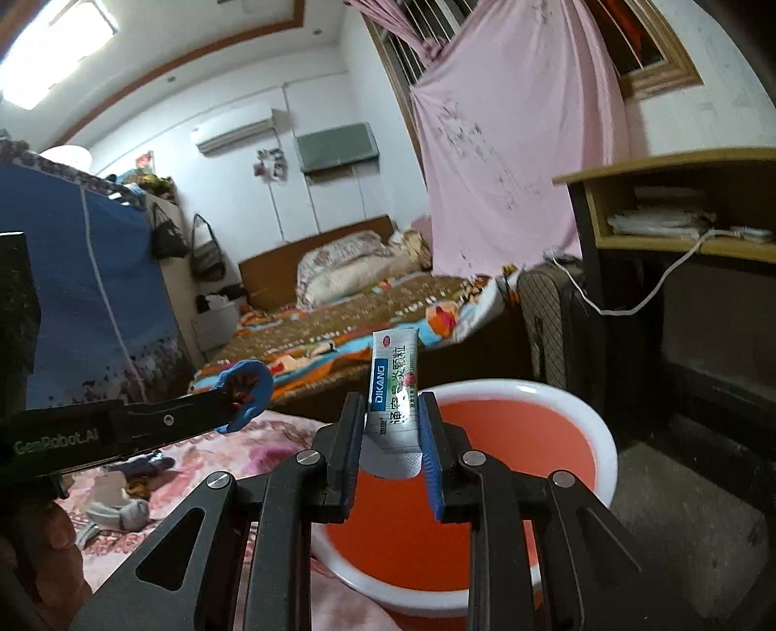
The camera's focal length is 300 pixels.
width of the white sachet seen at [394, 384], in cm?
roughly 2.0 centimetres

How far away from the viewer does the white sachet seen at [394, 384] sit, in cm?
The white sachet seen at [394, 384] sits about 12.4 centimetres away.

